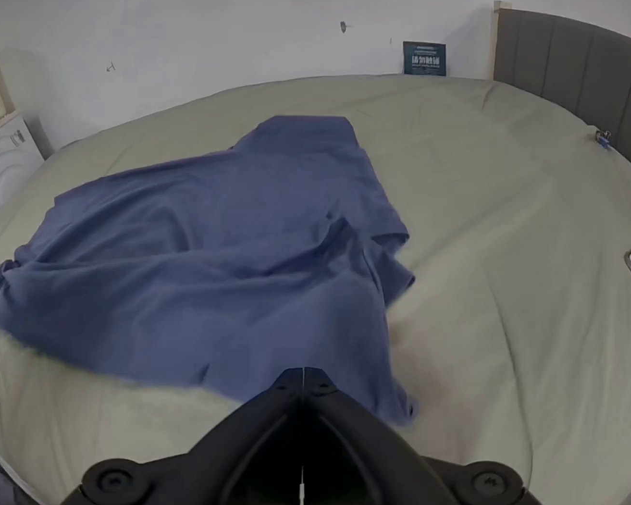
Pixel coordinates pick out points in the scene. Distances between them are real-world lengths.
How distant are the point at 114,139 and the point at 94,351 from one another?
0.825 m

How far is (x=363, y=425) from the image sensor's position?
67 millimetres

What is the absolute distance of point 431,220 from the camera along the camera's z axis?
0.264 meters

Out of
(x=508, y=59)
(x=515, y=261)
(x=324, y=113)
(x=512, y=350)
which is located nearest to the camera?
(x=512, y=350)

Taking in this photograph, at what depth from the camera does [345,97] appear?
1.851 feet

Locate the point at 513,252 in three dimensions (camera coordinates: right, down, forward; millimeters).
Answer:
(194, 0, 224)

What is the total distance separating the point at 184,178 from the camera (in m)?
0.356

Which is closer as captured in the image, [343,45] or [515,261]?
[515,261]

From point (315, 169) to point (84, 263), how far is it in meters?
0.321

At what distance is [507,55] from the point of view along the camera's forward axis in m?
0.620

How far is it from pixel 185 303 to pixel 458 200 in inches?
11.60

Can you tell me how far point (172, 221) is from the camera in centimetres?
29.6

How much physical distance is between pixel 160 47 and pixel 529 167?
122.6 cm

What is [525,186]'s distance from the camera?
0.935 feet

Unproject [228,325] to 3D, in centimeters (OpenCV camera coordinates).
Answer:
(-6.4, 5.4, 18.9)

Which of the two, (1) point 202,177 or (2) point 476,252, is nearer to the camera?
(2) point 476,252

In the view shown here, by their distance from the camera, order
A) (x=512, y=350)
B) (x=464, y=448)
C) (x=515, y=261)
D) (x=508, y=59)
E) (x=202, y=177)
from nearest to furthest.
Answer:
(x=464, y=448)
(x=512, y=350)
(x=515, y=261)
(x=202, y=177)
(x=508, y=59)

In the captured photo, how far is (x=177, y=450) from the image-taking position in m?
0.138

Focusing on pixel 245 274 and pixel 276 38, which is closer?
pixel 245 274

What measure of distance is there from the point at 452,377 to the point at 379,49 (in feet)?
3.532

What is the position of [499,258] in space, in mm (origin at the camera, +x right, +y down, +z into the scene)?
(174, 5, 222)

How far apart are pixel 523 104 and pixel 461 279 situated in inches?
24.83

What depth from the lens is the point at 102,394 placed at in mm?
164
